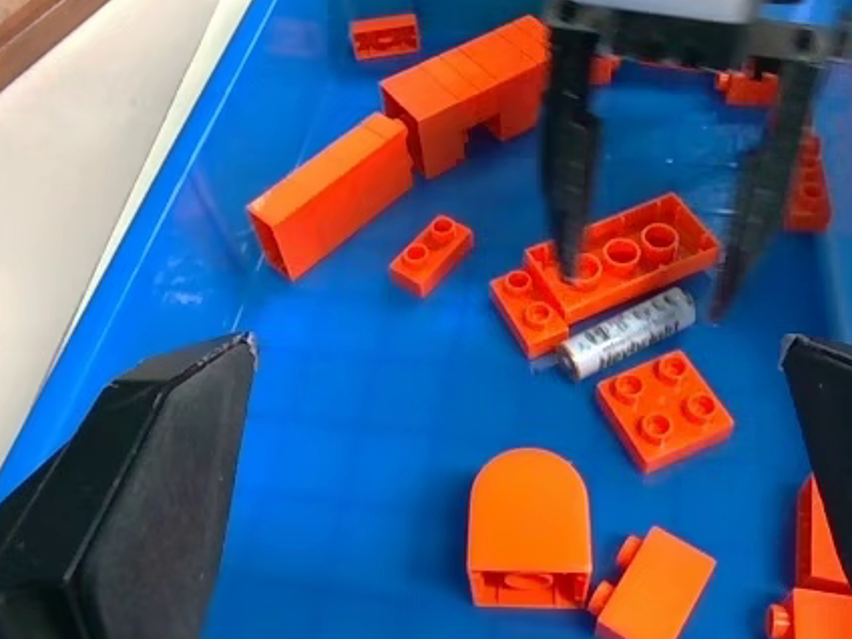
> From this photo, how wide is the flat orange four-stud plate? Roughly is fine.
About 28 mm across.
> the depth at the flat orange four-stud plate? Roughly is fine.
It's about 223 mm away.
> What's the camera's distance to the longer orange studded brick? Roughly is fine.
I'd estimate 248 mm.
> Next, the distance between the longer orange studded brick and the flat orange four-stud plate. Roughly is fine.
50 mm or so.
